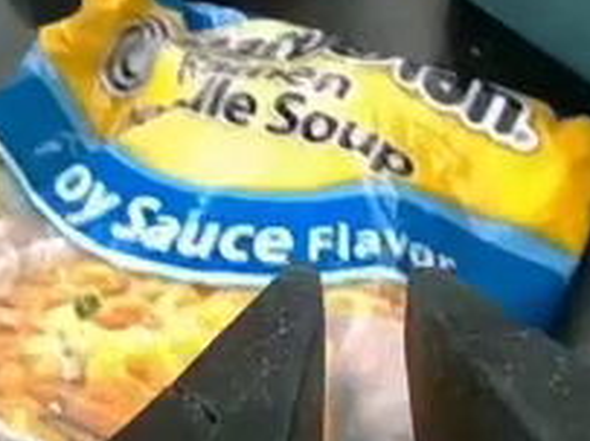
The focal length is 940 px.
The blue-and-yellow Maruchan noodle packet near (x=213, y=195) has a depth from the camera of 15.6 cm.
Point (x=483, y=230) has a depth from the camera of 15.3 cm.
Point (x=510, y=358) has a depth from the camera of 8.1 cm.
